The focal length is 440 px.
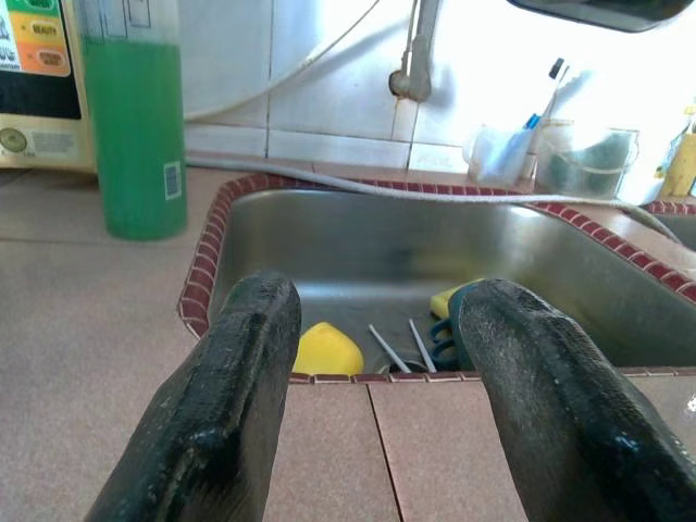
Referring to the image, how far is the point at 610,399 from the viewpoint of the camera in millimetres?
60

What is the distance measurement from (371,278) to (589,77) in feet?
1.30

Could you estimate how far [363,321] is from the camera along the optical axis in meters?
0.54

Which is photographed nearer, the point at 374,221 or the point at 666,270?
the point at 666,270

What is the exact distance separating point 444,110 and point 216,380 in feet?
1.85

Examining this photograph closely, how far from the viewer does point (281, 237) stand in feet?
1.63

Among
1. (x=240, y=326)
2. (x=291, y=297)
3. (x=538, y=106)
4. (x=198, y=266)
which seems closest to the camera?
(x=240, y=326)

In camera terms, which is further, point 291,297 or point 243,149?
point 243,149

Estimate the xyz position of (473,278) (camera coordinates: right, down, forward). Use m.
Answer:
(0.163, 0.026, 0.585)

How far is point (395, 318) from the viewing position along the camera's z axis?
1.789 ft

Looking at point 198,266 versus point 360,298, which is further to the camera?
point 360,298

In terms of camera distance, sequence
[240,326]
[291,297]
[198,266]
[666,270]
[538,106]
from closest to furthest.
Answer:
[240,326] → [291,297] → [198,266] → [666,270] → [538,106]

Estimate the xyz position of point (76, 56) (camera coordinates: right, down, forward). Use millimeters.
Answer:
(-204, -151, 324)

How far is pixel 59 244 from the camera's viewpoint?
298 mm

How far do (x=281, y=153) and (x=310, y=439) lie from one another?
0.44 meters

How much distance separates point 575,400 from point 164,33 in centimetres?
30.4

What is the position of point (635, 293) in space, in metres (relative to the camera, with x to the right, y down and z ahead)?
(0.270, 0.032, 0.414)

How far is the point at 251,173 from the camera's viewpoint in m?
0.49

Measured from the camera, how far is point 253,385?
64mm

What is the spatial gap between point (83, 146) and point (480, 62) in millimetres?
453

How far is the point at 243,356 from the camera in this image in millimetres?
67

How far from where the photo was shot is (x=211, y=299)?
28.4 cm

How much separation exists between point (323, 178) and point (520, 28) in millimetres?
311
